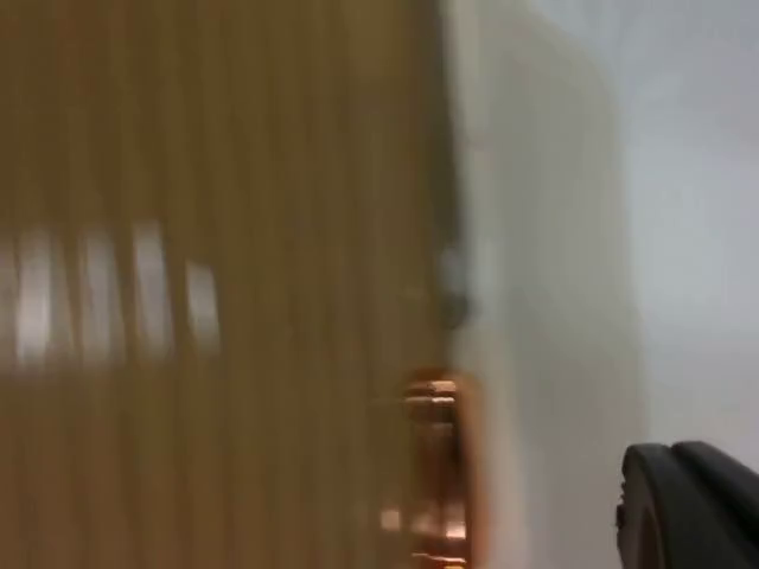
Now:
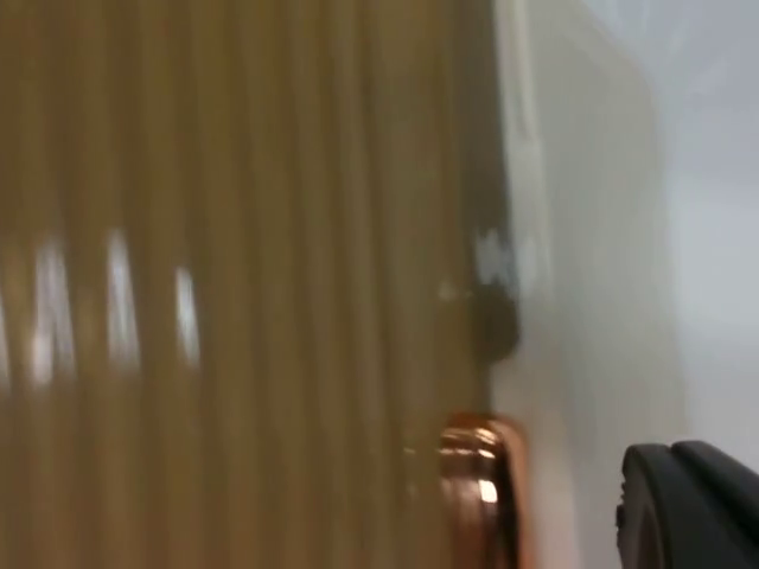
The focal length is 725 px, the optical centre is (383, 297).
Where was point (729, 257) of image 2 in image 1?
[685, 248]
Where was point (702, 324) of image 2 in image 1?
[661, 307]
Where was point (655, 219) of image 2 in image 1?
[621, 213]
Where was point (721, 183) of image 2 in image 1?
[679, 181]
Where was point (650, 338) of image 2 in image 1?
[615, 320]
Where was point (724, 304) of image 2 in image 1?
[679, 289]
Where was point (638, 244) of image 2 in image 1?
[606, 236]
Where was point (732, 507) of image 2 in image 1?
on the gripper
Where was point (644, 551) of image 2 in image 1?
on the gripper
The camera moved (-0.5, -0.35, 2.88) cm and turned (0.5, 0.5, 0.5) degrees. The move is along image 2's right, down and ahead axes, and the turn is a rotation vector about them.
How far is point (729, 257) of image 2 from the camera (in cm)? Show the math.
In image 1: (685, 248)
Lens distortion: small
Corrected for the turn = (685, 248) rotated by (-0.5, -0.5, -0.5) degrees = (677, 252)
Parallax in x = 677 - 729 = -52 px
Pixels from centre = 677 - 383 = 294 px
Depth = (focal length × move right - pixels from centre × move ahead) / parallax = (725 × (-0.5) - 294 × 2.88) / (-52) = (-362.5 - 846.72) / (-52) = -1209.22 / (-52) = 23.3 cm
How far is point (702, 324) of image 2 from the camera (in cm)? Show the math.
In image 1: (661, 307)
Lens distortion: small
Corrected for the turn = (661, 307) rotated by (-0.5, -0.5, -0.5) degrees = (654, 311)
Parallax in x = 654 - 702 = -48 px
Pixels from centre = 654 - 383 = 271 px
Depth = (focal length × move right - pixels from centre × move ahead) / parallax = (725 × (-0.5) - 271 × 2.88) / (-48) = (-362.5 - 780.48) / (-48) = -1142.98 / (-48) = 23.8 cm
